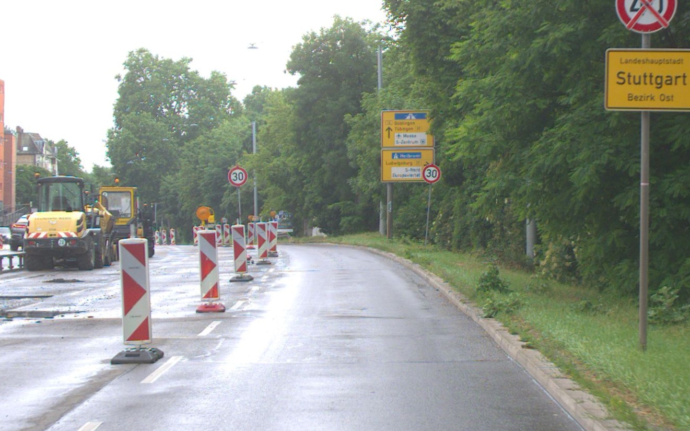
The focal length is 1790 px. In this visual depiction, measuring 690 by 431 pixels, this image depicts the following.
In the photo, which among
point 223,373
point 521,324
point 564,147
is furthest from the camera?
point 564,147

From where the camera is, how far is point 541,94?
2966 centimetres

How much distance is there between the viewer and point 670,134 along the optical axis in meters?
29.3

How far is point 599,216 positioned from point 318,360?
541 inches

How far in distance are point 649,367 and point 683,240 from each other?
14.1 m

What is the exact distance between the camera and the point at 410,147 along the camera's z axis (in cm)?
7577

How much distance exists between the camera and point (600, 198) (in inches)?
1166

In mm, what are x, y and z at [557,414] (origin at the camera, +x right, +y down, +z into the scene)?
(1594, 1482, 13418)

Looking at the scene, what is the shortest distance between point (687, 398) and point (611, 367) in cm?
277

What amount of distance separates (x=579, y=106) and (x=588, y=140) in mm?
3648

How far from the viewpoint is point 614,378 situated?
14910 millimetres

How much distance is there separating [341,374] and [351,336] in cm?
466

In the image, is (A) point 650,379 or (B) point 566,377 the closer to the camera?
(A) point 650,379

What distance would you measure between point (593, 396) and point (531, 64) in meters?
16.7

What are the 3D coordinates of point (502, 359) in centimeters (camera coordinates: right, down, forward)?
(161, 147, 1831)

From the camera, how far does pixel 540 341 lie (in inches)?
748

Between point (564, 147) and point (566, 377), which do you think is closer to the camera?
point (566, 377)

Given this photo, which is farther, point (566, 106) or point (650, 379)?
point (566, 106)

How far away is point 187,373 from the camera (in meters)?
16.7

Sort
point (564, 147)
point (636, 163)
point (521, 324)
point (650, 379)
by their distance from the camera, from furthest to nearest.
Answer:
1. point (564, 147)
2. point (636, 163)
3. point (521, 324)
4. point (650, 379)

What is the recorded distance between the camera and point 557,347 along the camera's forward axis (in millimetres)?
17624

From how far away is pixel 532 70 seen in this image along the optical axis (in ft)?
98.4

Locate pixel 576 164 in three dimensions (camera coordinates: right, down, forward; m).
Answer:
(3.80, -0.82, 29.23)
